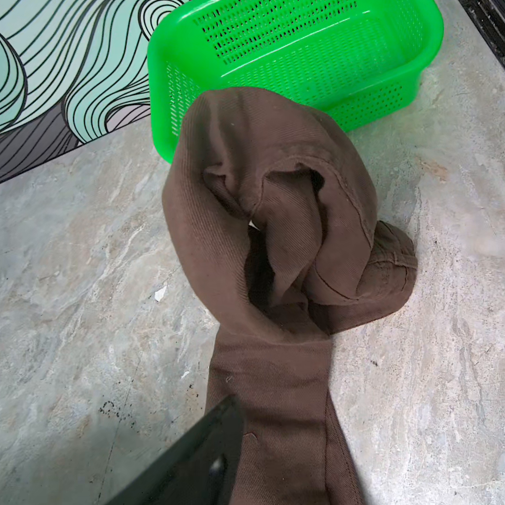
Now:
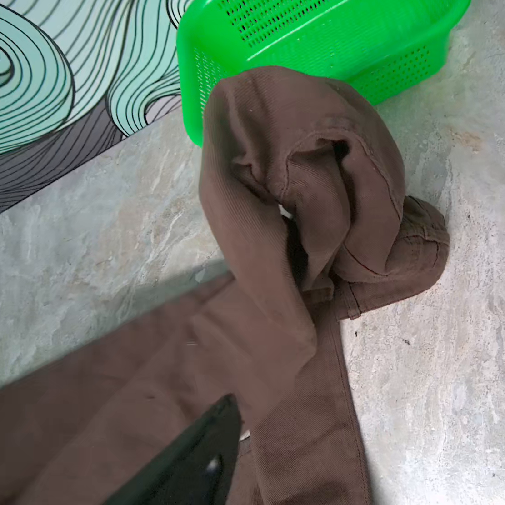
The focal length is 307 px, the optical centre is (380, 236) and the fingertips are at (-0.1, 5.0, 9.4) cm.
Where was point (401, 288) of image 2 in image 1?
[370, 310]
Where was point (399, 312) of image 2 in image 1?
[368, 334]
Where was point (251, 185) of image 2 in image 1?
[222, 196]
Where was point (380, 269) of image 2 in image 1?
[351, 293]
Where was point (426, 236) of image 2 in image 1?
[395, 261]
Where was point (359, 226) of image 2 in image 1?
[330, 252]
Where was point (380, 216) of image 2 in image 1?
[351, 243]
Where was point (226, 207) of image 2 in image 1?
[191, 213]
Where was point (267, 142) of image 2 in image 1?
[244, 157]
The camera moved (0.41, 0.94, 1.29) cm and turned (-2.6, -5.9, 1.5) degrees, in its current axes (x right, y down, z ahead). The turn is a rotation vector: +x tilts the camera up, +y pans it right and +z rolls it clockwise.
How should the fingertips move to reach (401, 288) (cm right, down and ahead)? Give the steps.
In image 1: (370, 310)
Lens distortion: small
With the camera's turn undone = (370, 310) rotated by (2.6, 5.9, -1.5) degrees = (403, 295)
Disparity in y = 295 - 288 = 7 px, too small to triangulate
Depth by eye: about 34.6 cm
Right of the camera: about 2.3 cm
Down from the camera: about 5.6 cm
Offset = (right, down, depth) - fingertips = (2.3, 5.6, 34.6) - (-0.1, 5.0, 9.4) = (2.4, 0.6, 25.2) cm
Between the fingers? no
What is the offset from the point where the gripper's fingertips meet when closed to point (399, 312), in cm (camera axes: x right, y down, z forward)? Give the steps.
In image 1: (368, 334)
Lens distortion: small
With the camera's turn undone = (368, 334) rotated by (2.6, 5.9, -1.5) degrees = (402, 319)
Disparity in y = 319 - 312 = 7 px, too small to triangulate
Depth by eye: about 35.0 cm
Right of the camera: about 2.1 cm
Down from the camera: about 8.2 cm
Offset = (right, down, depth) - fingertips = (2.1, 8.2, 35.0) - (-0.1, 5.0, 9.4) = (2.2, 3.2, 25.6) cm
Between the fingers? no
